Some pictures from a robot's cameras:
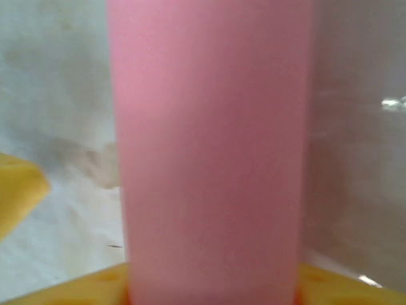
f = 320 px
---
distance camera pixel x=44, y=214 22.3 centimetres
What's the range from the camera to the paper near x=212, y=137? 6.0 centimetres
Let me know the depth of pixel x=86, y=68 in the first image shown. 16.2 centimetres
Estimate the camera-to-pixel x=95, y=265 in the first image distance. 19.3 centimetres
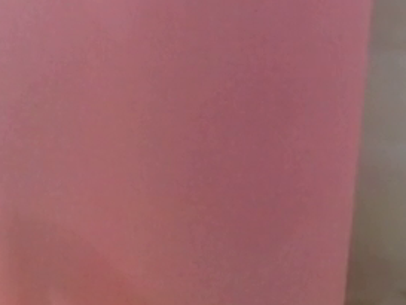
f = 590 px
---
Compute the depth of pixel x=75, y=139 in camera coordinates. 8.0 centimetres
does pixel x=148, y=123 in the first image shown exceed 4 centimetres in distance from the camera Yes
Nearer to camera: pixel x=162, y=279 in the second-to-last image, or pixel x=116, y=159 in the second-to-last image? Pixel x=162, y=279 in the second-to-last image
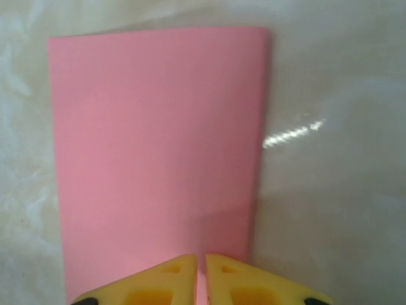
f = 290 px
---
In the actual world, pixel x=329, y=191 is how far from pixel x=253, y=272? 3.0 centimetres
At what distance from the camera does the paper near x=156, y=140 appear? 9.8 centimetres
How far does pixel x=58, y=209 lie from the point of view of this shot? 13.6 centimetres
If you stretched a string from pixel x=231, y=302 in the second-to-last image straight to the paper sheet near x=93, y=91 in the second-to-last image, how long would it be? 3.4 centimetres
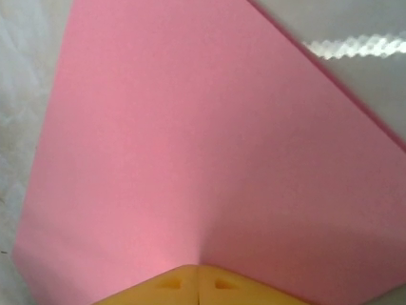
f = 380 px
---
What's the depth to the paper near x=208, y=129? 7.9 centimetres
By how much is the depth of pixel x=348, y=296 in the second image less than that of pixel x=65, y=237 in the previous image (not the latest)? 5.9 centimetres
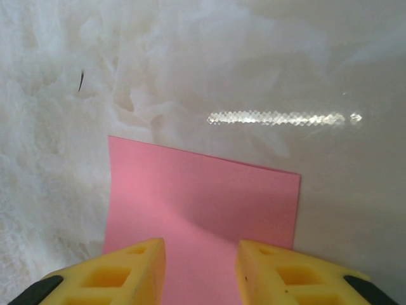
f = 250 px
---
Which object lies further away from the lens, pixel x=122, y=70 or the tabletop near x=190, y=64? Pixel x=122, y=70
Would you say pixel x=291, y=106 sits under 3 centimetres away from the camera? No
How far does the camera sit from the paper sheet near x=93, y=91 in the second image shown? 7.7 centimetres
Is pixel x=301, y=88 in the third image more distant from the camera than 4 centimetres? Yes
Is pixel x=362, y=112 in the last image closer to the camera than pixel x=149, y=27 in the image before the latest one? Yes
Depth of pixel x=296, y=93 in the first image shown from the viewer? 6.3 centimetres
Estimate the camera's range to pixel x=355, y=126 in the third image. 7.2 centimetres
